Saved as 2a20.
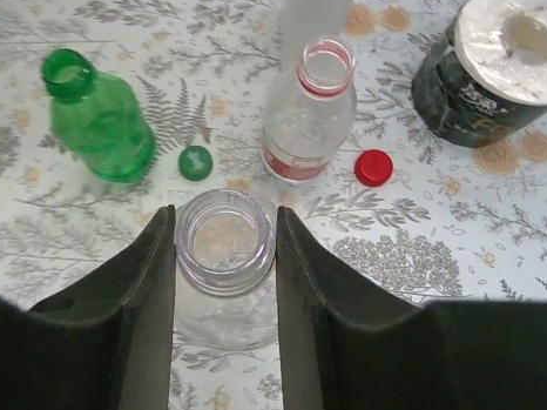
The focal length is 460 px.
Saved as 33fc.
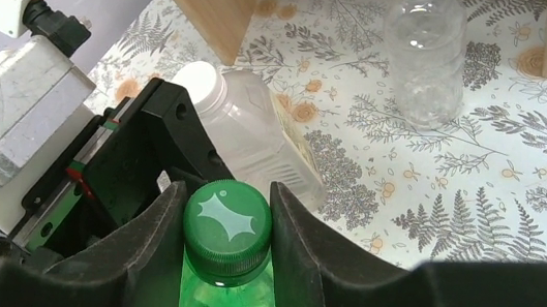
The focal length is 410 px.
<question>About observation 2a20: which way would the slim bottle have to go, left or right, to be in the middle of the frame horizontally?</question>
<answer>right</answer>
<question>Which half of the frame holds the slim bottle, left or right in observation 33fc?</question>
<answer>right</answer>
